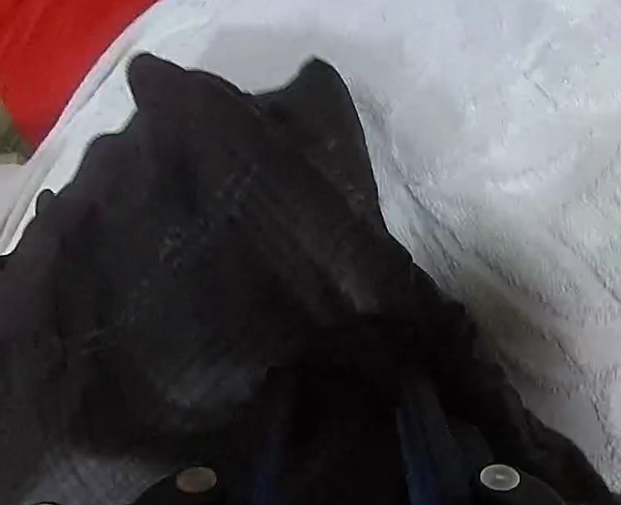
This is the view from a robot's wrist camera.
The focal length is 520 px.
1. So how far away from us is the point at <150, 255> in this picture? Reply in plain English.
Roughly 16.1 cm.
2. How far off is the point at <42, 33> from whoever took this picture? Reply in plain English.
59.5 cm or so.
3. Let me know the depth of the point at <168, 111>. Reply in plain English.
Depth: 20.5 cm.
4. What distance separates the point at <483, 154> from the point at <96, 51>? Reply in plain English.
I get 56.5 cm.
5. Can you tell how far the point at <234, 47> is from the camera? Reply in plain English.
I'd estimate 31.4 cm.
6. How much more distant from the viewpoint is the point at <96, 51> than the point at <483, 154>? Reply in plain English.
40.5 cm, approximately.
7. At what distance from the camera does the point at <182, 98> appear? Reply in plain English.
About 20.2 cm.
